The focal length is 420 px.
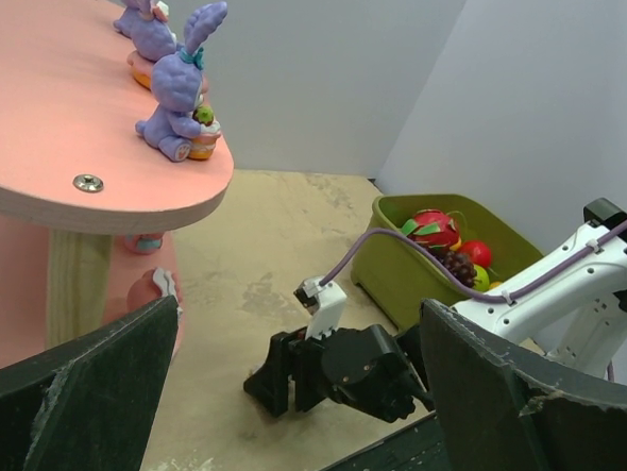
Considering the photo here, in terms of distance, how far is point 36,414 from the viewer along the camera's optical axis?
0.073m

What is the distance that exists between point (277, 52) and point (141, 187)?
770 mm

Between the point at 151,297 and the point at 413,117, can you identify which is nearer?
the point at 151,297

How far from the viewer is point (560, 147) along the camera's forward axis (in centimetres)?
89.0

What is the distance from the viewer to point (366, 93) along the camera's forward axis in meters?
1.089

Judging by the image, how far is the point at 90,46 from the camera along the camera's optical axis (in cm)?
33.8

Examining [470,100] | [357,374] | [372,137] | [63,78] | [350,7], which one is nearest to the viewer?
[63,78]

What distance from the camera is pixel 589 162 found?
845 mm

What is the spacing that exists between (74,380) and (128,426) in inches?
1.24

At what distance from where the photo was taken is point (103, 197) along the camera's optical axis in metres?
0.198

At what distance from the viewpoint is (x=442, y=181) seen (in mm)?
1142

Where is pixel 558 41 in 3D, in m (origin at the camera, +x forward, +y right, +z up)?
(0.882, 0.531, 0.419)

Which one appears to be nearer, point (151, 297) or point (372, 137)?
point (151, 297)

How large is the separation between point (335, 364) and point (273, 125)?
736 millimetres

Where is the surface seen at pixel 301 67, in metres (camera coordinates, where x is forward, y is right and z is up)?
(0.944, -0.028, 0.383)

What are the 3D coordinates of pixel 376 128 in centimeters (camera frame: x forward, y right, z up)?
(119.1, 18.2, 30.9)

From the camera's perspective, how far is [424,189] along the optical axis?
3.909ft

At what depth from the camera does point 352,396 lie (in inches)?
16.01

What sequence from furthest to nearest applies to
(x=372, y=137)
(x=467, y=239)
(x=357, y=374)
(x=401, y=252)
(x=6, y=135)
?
(x=372, y=137) > (x=467, y=239) > (x=401, y=252) > (x=357, y=374) > (x=6, y=135)

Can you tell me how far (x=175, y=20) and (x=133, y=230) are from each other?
0.691m

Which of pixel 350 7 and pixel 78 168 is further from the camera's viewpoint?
pixel 350 7

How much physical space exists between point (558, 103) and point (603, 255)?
0.638 metres

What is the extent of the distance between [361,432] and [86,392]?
549 millimetres
